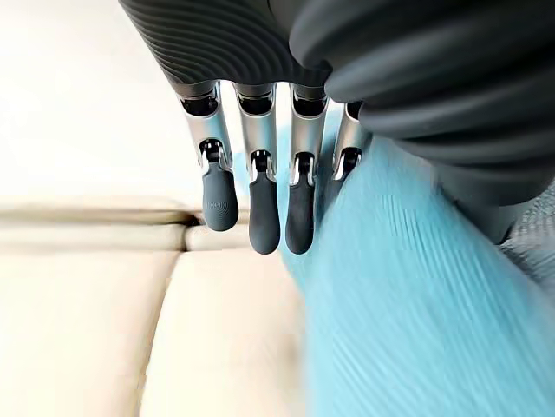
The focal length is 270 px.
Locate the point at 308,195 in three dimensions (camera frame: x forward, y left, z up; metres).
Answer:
(0.127, -0.011, 0.014)

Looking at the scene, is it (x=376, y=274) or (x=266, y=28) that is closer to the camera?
(x=266, y=28)

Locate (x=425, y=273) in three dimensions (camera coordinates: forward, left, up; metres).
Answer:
(0.087, -0.045, -0.016)

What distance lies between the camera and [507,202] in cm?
7.7

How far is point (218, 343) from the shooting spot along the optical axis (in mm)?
311

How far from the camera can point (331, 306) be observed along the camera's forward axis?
9.2cm

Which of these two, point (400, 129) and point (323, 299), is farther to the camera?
point (323, 299)

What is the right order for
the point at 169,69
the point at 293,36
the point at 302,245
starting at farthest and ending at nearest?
the point at 302,245 > the point at 169,69 > the point at 293,36

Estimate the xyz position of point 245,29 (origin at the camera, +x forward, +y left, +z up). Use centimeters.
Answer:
(6.6, 0.9, 4.7)

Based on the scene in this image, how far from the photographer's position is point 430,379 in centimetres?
7.5

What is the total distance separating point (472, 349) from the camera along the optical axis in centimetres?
7.4

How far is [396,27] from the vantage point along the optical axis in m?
0.047

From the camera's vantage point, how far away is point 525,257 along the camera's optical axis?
0.290 feet

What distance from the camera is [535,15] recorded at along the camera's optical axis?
0.036 m

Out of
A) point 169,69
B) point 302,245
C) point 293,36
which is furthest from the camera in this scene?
point 302,245

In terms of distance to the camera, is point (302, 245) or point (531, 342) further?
point (302, 245)

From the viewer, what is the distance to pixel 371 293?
88 mm

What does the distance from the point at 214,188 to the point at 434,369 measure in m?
0.106

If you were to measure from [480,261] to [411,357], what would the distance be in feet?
0.128

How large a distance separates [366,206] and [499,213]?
4.0cm

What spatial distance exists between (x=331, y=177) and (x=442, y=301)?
0.069 meters

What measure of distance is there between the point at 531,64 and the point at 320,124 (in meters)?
0.081

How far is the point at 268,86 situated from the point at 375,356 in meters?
0.096
